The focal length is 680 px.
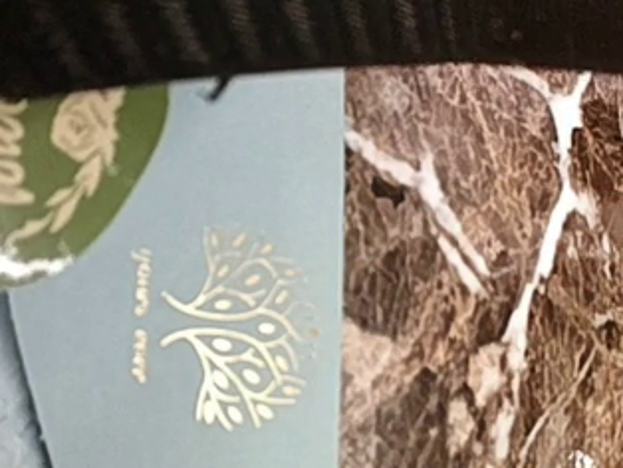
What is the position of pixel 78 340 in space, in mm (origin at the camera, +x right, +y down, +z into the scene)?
(-32, 15, 90)

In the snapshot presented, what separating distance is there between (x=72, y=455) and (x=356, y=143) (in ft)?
0.26

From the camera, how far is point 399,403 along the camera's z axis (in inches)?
4.87

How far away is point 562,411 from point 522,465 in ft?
0.07

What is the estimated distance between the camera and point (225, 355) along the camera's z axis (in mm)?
103

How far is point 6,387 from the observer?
8.4cm

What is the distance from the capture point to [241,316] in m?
0.11

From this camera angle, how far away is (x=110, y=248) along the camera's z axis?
0.10m

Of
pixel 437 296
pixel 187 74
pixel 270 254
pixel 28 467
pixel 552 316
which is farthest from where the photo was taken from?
pixel 552 316

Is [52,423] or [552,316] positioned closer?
[52,423]

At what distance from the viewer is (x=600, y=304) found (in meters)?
0.17

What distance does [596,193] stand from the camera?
18.3 centimetres

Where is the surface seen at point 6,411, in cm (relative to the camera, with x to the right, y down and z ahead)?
(-4.1, 2.4, 8.3)

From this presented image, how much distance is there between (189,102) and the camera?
110 millimetres

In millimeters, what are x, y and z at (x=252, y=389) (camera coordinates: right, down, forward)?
(-9, 24, 105)

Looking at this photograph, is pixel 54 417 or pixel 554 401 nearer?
pixel 54 417

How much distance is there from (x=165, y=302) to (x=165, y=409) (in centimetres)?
1.6

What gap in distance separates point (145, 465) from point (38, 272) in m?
0.04

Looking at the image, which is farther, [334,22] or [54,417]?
[54,417]

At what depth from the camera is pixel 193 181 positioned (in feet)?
0.35

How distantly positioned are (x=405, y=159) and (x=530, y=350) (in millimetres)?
53

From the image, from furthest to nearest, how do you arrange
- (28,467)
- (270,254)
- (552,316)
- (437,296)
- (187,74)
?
1. (552,316)
2. (437,296)
3. (270,254)
4. (28,467)
5. (187,74)

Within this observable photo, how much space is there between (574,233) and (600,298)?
0.02 m
